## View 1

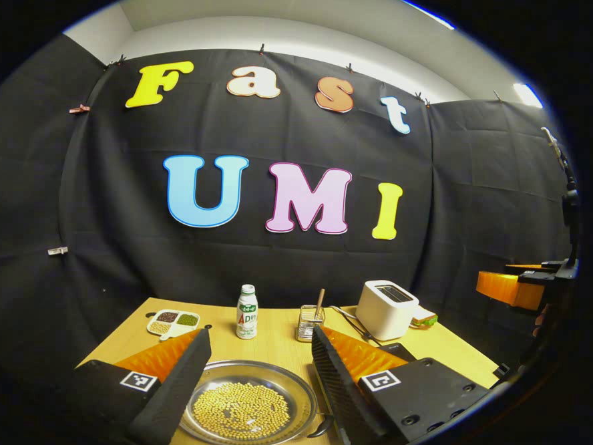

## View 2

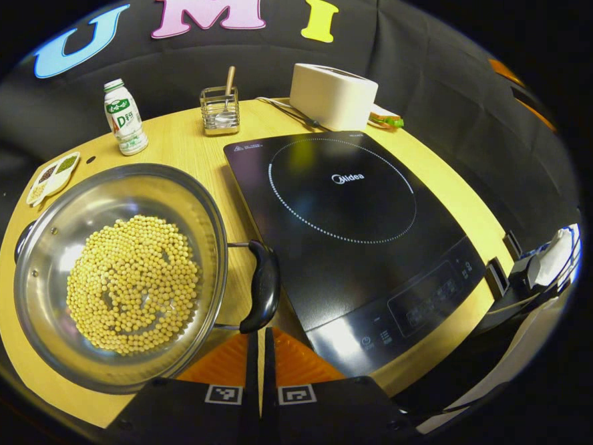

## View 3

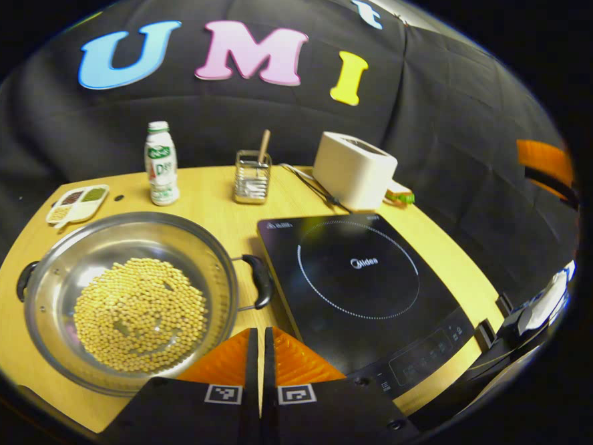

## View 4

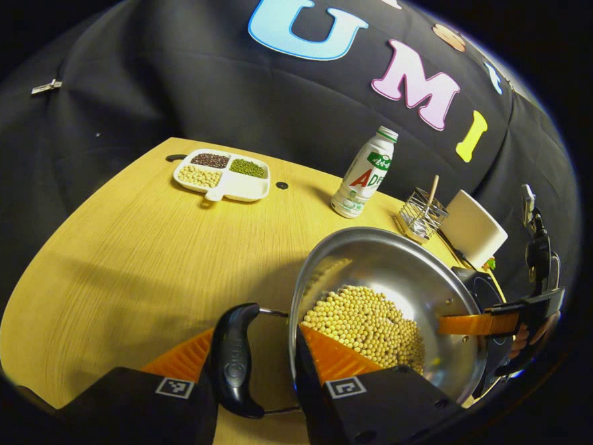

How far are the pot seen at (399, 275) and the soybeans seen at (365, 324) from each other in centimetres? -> roughly 9.5 centimeters
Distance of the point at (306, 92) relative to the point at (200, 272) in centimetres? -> Close to 55.5 centimeters.
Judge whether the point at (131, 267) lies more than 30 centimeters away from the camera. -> No.
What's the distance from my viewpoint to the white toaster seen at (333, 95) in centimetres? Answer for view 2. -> It's about 35.1 centimeters away.
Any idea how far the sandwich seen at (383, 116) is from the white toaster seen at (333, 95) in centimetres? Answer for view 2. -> Somewhere around 18.8 centimeters.
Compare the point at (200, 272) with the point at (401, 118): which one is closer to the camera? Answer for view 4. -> the point at (200, 272)
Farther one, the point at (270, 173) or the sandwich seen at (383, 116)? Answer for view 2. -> The sandwich seen at (383, 116), I'd say.
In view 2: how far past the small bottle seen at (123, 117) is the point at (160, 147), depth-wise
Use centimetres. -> Depth difference is 9.8 centimeters.
